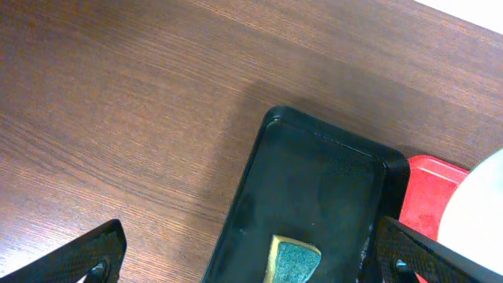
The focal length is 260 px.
The gripper is lined up with the sponge once it moves 47 millimeters right and 166 millimeters down.
The distance separating the black tray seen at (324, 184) from the fingertips is 254 millimeters.
The sponge lies ahead of the gripper tips, along the gripper axis, by 127 millimeters.
